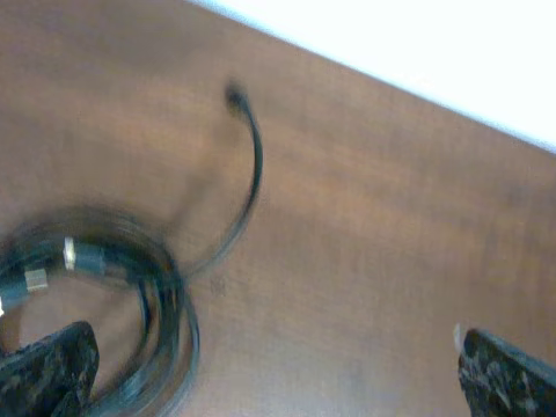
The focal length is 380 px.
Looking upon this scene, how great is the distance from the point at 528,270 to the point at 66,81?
429 millimetres

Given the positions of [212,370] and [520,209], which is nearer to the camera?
[212,370]

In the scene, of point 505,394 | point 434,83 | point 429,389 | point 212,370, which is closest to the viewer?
point 505,394

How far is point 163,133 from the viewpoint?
30.4 centimetres

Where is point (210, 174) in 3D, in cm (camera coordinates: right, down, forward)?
(-5.5, -2.8, 30.5)

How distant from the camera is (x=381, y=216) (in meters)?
0.323

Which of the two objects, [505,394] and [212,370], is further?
[212,370]

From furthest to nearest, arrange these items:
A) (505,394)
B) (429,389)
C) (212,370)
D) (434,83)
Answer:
1. (434,83)
2. (429,389)
3. (212,370)
4. (505,394)

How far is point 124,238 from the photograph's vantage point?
0.284m

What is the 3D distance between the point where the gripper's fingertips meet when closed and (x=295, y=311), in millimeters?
208

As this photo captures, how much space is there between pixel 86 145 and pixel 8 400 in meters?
0.262

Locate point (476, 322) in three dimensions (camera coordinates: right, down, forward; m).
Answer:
(0.171, 0.098, 0.321)

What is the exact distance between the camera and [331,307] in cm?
30.2

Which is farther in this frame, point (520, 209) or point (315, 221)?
point (520, 209)

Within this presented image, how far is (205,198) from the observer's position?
0.987ft

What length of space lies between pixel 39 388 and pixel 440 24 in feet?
1.036

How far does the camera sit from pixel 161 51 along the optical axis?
0.316 metres

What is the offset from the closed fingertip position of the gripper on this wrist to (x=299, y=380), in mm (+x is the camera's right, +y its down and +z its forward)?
(16, 98, 193)

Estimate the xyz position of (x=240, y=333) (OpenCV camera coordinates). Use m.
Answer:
(-0.029, 0.095, 0.287)

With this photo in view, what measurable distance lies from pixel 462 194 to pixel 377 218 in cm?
8.8

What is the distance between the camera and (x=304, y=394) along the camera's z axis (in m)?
0.287

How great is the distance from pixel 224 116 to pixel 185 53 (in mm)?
64

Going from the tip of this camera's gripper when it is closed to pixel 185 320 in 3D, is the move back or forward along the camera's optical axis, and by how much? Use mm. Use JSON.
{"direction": "forward", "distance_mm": 187}

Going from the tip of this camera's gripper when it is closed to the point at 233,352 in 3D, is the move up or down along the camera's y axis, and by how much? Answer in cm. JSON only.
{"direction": "down", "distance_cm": 7.4}

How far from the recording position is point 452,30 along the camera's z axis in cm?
27.9

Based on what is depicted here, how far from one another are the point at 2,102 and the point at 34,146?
4.3 cm

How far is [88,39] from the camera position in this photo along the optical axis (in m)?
0.308
